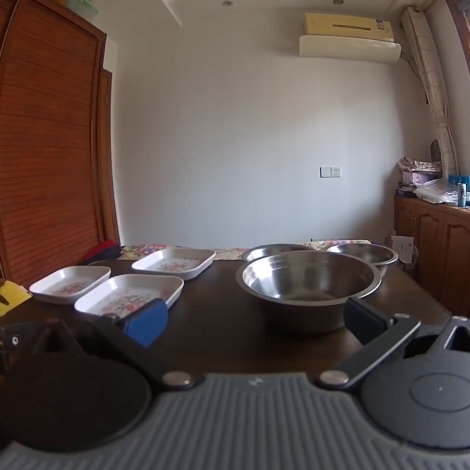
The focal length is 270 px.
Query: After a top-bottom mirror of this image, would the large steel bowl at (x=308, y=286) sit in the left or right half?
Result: right
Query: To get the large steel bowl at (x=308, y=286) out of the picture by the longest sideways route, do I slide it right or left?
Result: left
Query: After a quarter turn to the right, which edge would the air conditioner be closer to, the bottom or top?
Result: bottom
